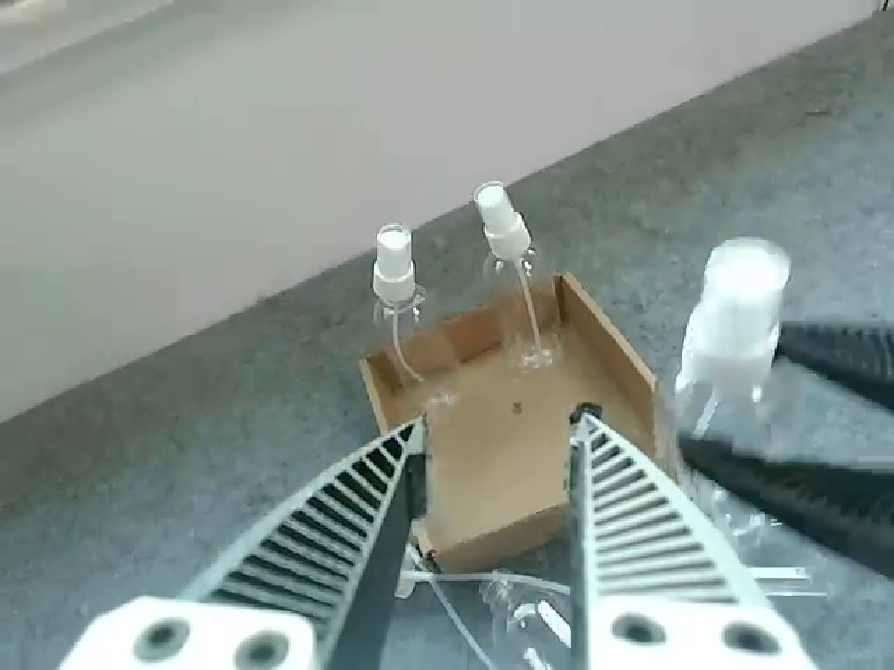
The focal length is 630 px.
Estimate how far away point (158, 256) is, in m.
0.491
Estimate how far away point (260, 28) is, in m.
0.417
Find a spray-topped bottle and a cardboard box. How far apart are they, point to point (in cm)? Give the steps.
Spray-topped bottle: pixel (414, 341), depth ≈ 37.5 cm
Cardboard box: pixel (497, 503), depth ≈ 36.5 cm
Offset in the image plane ≈ 10.6 cm
Depth offset = 37.5 − 36.5 = 1.0 cm
Total distance = √(offset in the image plane² + depth offset²) = √(10.6² + 1.0²) = 10.6 cm
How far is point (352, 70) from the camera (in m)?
0.459
